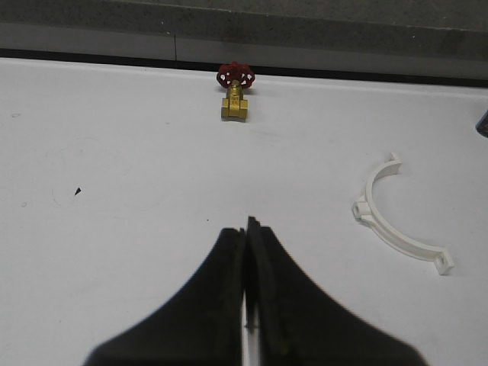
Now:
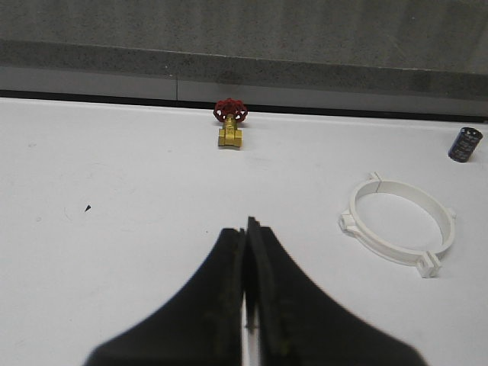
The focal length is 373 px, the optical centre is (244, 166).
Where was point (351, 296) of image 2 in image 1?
[363, 298]
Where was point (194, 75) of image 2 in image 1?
[194, 33]
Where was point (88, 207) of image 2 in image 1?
[78, 190]
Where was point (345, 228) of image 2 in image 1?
[359, 217]
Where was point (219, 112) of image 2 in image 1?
[222, 77]
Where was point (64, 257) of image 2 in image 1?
[52, 250]
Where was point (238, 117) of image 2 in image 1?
[244, 82]
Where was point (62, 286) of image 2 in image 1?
[50, 284]
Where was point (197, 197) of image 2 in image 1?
[197, 179]
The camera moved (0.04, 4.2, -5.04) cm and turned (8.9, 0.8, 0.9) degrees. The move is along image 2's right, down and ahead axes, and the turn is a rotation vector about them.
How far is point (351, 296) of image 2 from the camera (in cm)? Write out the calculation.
Match in image 1: (363, 298)
Lens distortion: small
With the camera's turn undone = (363, 298) rotated by (-8.9, -0.8, -0.9) degrees = (368, 365)
Parallax in y = 365 − 296 = 69 px
Pixels from centre = 365 − 166 = 199 px
Depth = (focal length × move down − pixels from centre × move ahead) / parallax = (373 × 4.2 − 199 × (-5.04)) / 69 = (1566.6 − (-1002.96)) / 69 = 2569.56 / 69 = 37.2 cm
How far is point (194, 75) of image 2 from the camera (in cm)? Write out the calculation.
Match in image 1: (194, 33)
Lens distortion: small
With the camera's turn undone = (194, 33) rotated by (-8.9, -0.8, -0.9) degrees = (189, 96)
Parallax in y = 96 − 75 = 21 px
Pixels from centre = 96 − 166 = -70 px
Depth = (focal length × move down − pixels from centre × move ahead) / parallax = (373 × 4.2 − (-70) × (-5.04)) / 21 = (1566.6 − 352.8) / 21 = 1213.8 / 21 = 57.8 cm
